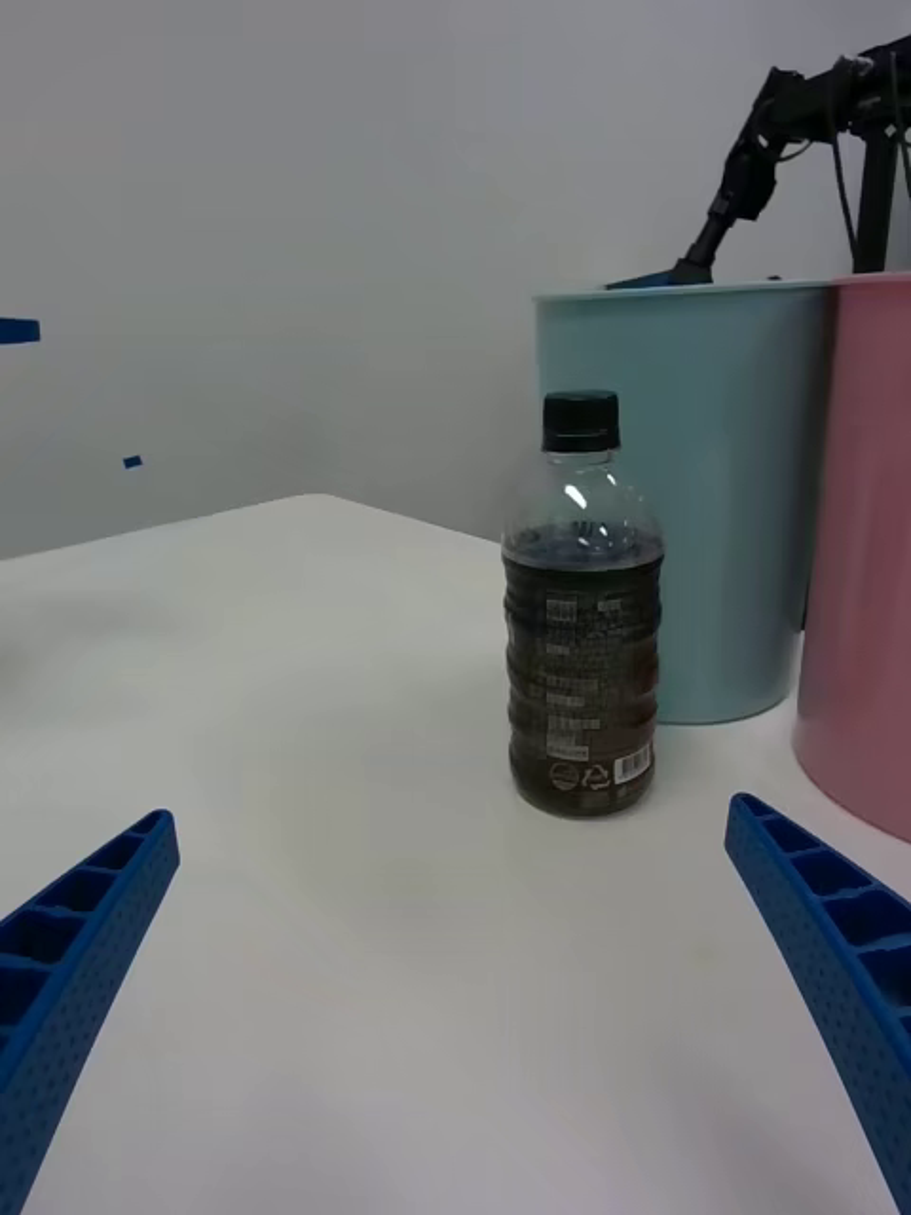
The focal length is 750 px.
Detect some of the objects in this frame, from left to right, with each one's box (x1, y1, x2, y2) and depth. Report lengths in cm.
dark plastic bottle: [503, 393, 664, 816], 29.1 cm
light blue bin: [537, 283, 831, 723], 33.5 cm
pink bin: [795, 273, 911, 839], 32.0 cm

